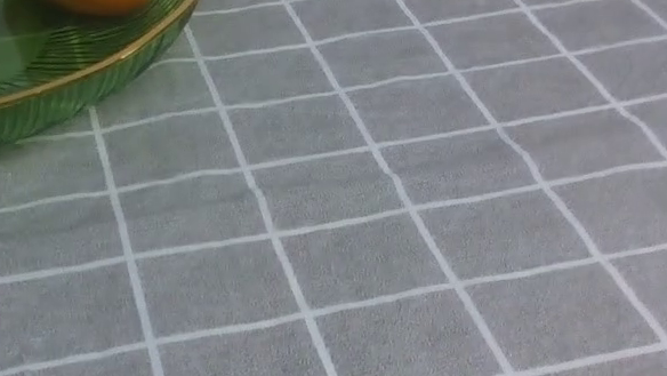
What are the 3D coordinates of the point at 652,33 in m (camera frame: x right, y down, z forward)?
(0.130, -0.063, 0.451)

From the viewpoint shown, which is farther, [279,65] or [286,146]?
[279,65]

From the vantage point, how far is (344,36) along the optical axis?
44.6 centimetres

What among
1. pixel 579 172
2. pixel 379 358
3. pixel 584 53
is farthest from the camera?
pixel 584 53

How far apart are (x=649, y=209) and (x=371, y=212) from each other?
0.298 ft

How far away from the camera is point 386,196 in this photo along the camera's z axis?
360 millimetres

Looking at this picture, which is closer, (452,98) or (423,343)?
(423,343)

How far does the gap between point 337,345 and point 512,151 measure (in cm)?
11.7

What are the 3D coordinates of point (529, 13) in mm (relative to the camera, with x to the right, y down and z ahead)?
(83, -75, 465)

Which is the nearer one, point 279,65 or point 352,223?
point 352,223

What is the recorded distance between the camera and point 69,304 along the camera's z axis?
31.1cm

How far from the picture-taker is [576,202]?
14.14 inches

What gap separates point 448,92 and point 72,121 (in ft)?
0.48

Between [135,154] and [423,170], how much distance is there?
104 millimetres

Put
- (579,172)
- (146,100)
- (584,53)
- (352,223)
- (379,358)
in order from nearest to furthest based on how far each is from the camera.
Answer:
1. (379,358)
2. (352,223)
3. (579,172)
4. (146,100)
5. (584,53)

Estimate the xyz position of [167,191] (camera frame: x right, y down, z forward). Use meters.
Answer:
(-0.058, 0.001, 0.358)

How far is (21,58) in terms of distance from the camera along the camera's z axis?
1.403 ft

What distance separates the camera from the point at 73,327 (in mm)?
304

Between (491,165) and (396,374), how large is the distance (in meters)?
0.11

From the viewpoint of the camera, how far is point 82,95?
36.7 cm

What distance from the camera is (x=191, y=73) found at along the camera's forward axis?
421 mm

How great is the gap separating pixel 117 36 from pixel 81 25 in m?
0.02

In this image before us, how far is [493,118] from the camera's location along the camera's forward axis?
0.40m
